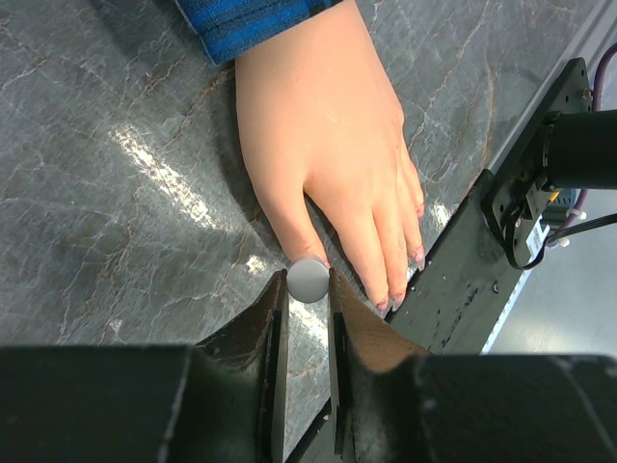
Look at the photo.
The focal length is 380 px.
Camera distance of the spot at (504, 162) in centimeters? Number only.
Answer:
30.3
Camera distance of the spot at (419, 352) in centimeters? Number only.
Answer:
7.5
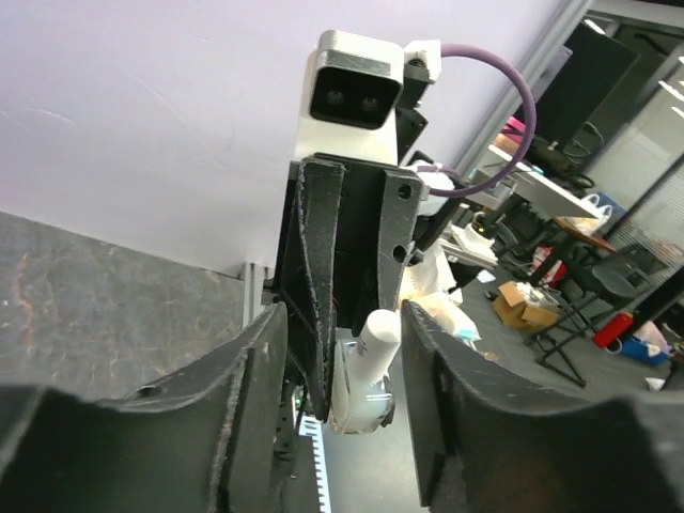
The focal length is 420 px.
Camera distance of the spot at (483, 33) in centimeters? Number only.
Answer:
67.5
Camera distance of the spot at (345, 210) in centimeters? Number only.
Answer:
22.8
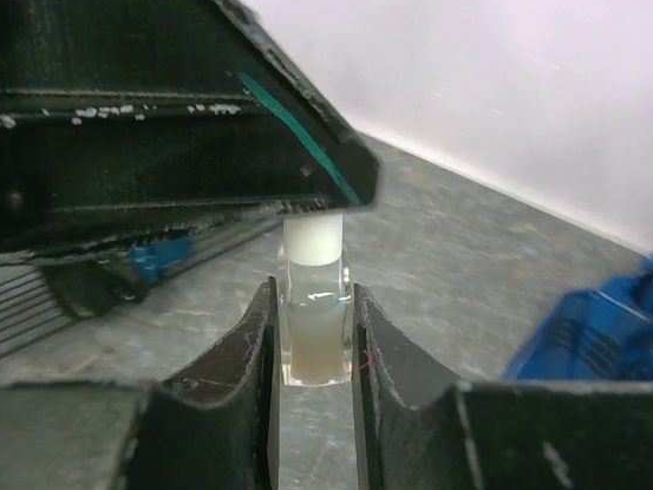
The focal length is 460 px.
Camera distance of the spot at (390, 234) in centimeters? Number only.
Answer:
64.4
Camera distance of the spot at (546, 161) in centimeters? Number only.
Answer:
66.7
